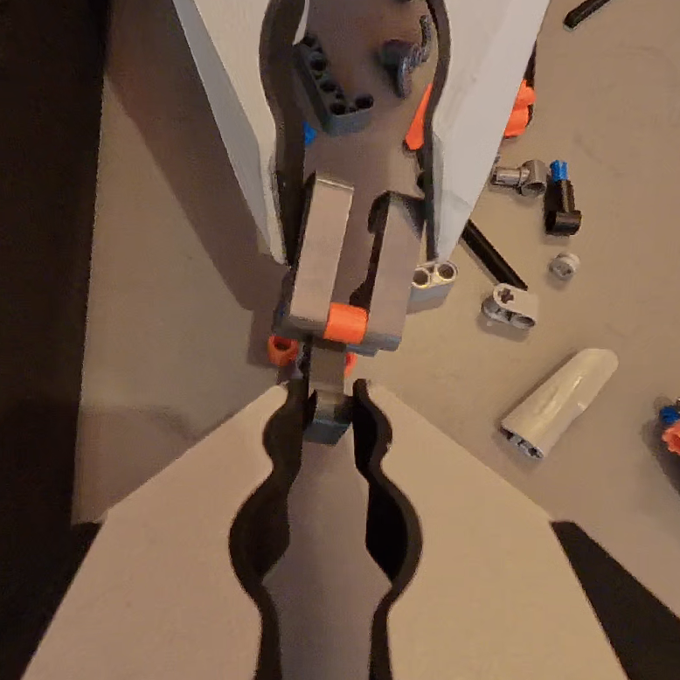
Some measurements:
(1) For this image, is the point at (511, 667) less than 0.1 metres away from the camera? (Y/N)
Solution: Y
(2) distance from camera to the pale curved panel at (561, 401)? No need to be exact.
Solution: The depth of the pale curved panel at (561, 401) is 0.19 metres.
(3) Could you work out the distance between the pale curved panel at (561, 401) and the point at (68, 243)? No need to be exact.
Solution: Taking depth into account, the pale curved panel at (561, 401) and the point at (68, 243) are 0.14 metres apart.
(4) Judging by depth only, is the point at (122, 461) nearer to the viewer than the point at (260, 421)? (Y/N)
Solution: N
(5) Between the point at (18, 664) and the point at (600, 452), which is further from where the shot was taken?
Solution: Between the point at (18, 664) and the point at (600, 452), the one that lies farther from the camera is the point at (600, 452).
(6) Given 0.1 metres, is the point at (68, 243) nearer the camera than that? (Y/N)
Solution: N
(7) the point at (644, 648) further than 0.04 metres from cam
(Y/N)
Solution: Y
